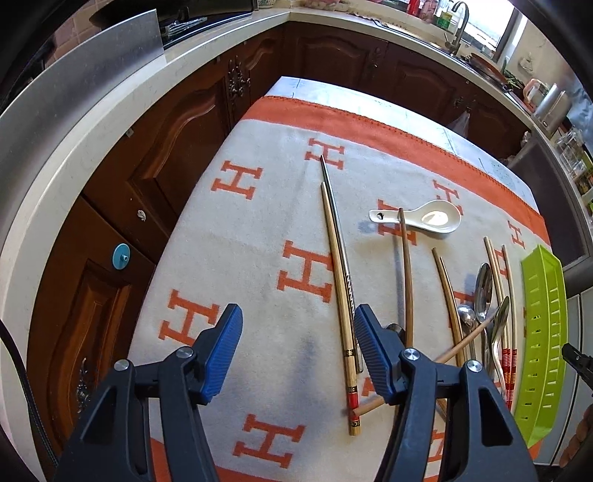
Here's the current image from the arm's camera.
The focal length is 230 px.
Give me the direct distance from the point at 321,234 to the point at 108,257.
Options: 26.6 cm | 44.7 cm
26.6 cm
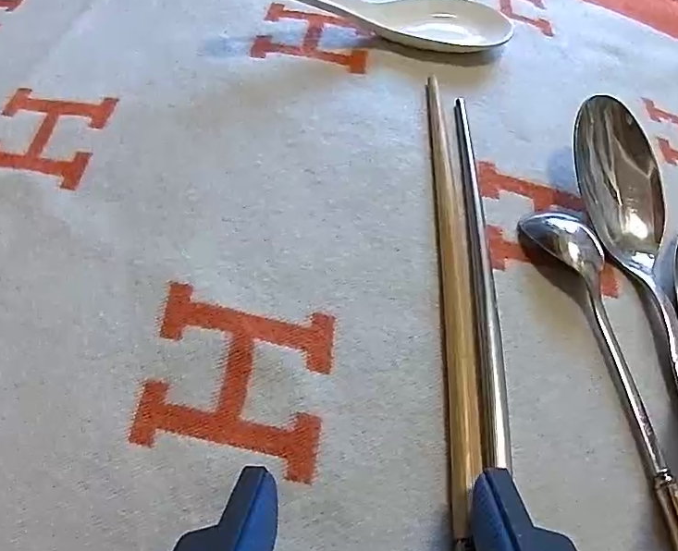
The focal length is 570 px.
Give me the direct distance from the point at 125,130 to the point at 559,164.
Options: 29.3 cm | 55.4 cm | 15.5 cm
15.5 cm
